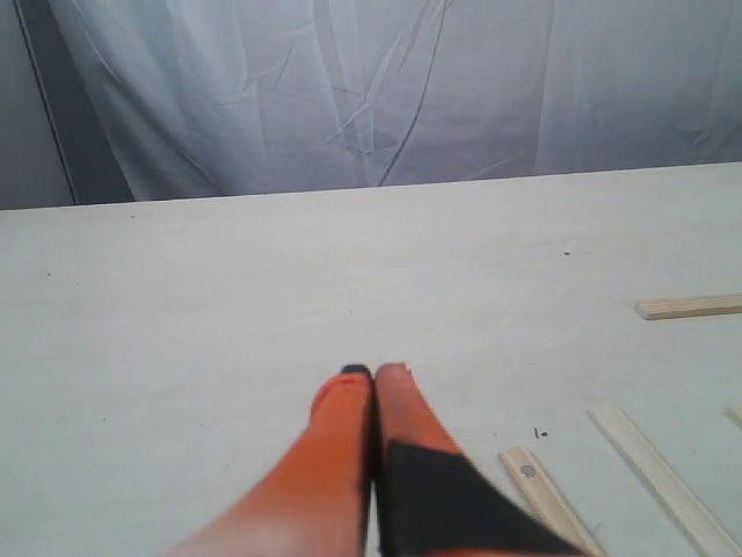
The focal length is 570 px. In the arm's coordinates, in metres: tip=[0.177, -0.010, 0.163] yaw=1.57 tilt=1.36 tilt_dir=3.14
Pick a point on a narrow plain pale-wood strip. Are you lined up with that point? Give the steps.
Narrow plain pale-wood strip: pixel (681, 504)
Spot straight below the gripper: below the image
Error right in the image ≈ 0.168 m
Error up in the image ≈ 0.105 m
Image right, in the arm's axes = (cos(yaw), sin(yaw)) = (cos(1.57), sin(1.57)) = (0.001, 1.000)
Image up, in the arm's axes = (-sin(yaw), cos(yaw)) = (-1.000, 0.001)
Move = error right × image right + error up × image up = 0.168 × (0.001, 1.000) + 0.105 × (-1.000, 0.001) = (-0.105, 0.168) m
Target = tip + move = (0.177, -0.010) + (-0.105, 0.168) = (0.072, 0.158) m
Distance to move = √((-0.105)² + 0.168²) = 0.198 m
Lined up (within 0.02 m)? 0.198 ≥ 0.02, so no
